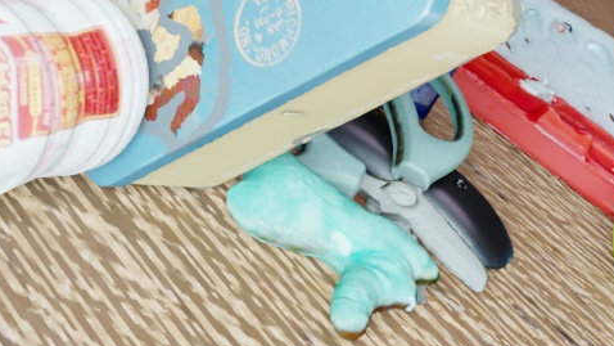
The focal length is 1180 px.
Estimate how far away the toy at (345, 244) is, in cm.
46.4
